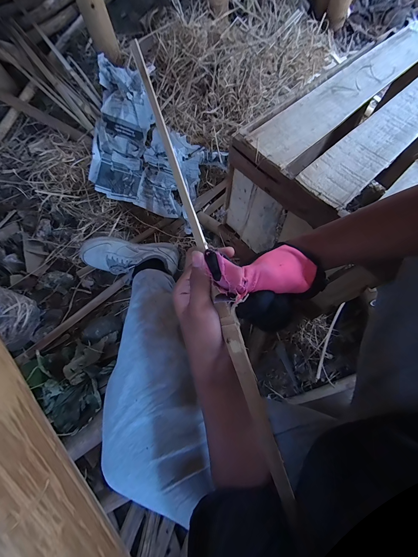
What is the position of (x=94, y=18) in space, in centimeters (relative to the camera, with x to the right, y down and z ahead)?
(-38.8, -87.9, 82.3)

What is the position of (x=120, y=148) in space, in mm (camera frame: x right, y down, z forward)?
(-309, -455, 853)

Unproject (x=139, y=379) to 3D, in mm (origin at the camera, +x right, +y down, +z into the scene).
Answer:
(-141, 204, 490)

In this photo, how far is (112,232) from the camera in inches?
32.90

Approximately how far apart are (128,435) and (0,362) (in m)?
0.425

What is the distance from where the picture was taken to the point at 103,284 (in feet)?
2.628

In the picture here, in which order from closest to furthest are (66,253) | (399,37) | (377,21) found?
(399,37)
(66,253)
(377,21)

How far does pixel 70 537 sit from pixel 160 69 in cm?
117.3

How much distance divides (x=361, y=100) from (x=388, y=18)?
120.0cm

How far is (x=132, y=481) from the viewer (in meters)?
0.397

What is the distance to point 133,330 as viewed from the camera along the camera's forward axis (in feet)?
1.830

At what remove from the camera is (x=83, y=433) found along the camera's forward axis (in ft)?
1.880

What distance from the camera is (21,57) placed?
0.987 m

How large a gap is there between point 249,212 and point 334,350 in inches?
19.32

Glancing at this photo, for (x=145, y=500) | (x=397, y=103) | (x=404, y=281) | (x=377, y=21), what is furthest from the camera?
(x=377, y=21)

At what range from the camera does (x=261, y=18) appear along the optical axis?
1.002m

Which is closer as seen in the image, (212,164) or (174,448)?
(174,448)

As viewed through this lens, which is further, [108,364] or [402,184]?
[108,364]

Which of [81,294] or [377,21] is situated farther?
[377,21]

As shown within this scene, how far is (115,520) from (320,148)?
3.871 ft

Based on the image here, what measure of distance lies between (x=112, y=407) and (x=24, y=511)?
451 mm

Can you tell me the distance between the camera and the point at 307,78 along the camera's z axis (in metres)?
0.966

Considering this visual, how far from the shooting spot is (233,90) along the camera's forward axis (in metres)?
0.877
